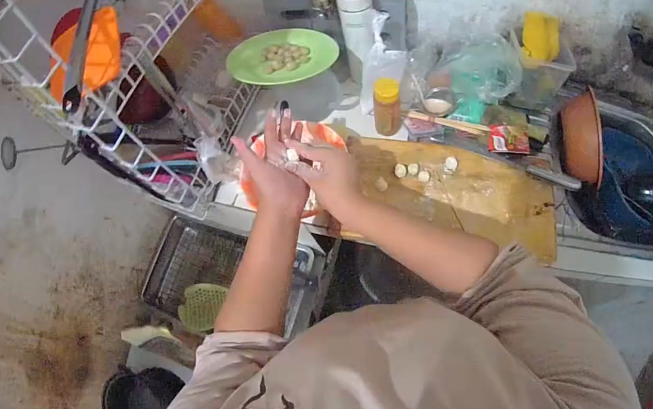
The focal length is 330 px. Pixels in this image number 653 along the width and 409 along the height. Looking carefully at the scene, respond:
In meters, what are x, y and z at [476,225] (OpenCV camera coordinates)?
(0.245, 0.037, 0.495)

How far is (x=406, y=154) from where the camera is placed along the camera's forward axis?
0.571m

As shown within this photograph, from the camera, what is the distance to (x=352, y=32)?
1.845ft

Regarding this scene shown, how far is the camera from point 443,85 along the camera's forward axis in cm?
60.6

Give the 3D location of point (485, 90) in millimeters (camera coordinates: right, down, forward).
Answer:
(288, -202, 512)

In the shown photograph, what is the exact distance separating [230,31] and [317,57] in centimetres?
32.6

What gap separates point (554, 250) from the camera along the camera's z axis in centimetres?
45.6

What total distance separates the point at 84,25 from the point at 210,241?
27.32 inches

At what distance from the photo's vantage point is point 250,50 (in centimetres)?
56.7

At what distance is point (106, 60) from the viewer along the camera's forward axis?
0.311 metres

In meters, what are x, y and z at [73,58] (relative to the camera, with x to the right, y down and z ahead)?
(-0.277, -0.156, 0.250)

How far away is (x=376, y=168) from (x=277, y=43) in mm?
306

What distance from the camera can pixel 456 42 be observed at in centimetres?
53.0

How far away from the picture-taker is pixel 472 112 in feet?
1.949

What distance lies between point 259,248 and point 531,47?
23.39 inches

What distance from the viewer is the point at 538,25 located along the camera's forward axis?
0.440 meters
